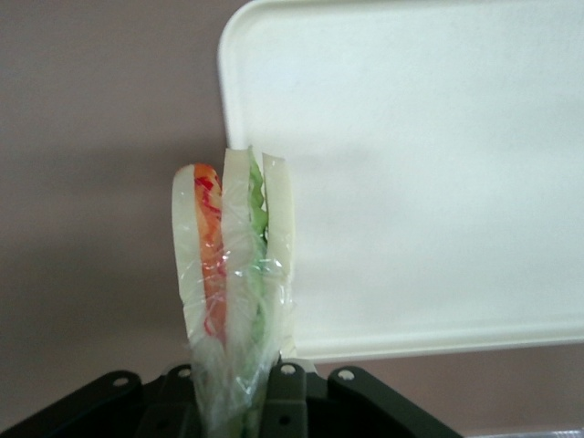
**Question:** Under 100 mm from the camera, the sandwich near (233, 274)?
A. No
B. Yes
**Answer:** A.

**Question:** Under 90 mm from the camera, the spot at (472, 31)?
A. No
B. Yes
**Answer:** A.

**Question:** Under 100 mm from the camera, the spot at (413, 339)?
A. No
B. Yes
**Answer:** A.

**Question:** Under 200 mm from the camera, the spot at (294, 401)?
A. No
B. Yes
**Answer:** B.

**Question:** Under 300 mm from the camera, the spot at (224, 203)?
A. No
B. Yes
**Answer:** B.

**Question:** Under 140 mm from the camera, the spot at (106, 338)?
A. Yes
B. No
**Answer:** B.

